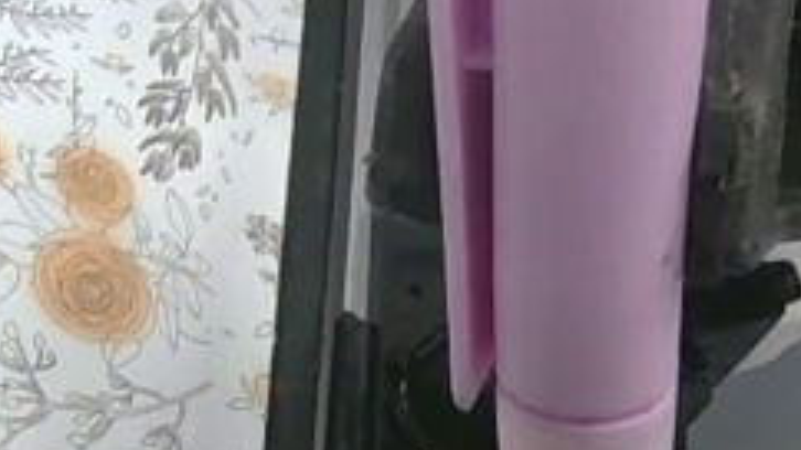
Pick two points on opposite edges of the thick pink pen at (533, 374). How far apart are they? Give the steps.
Real size ≈ 1.7 cm
Endpoints: (456, 368), (677, 386)
Size in the image = √((677 − 456)² + (386 − 368)²) = 222 px
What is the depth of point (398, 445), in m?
0.458
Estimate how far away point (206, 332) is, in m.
0.430
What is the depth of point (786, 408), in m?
0.678
